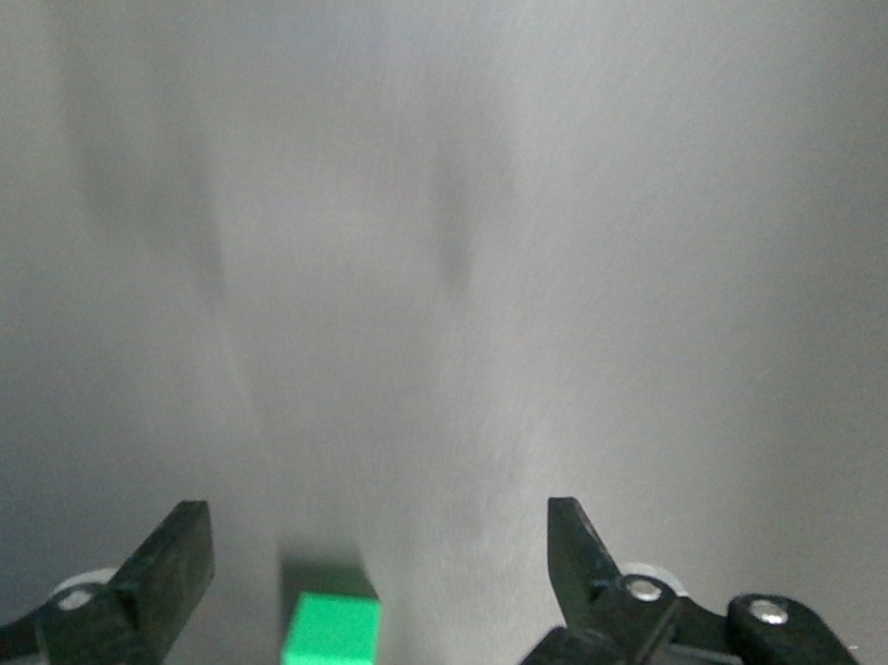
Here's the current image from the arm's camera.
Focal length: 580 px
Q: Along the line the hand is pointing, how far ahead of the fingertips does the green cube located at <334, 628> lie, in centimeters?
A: 6.7 cm.
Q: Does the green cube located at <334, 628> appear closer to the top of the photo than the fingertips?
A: No.
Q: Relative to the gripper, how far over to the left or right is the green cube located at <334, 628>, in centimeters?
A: 2.4 cm left.
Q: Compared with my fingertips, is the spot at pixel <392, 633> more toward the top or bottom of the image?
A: Bottom.
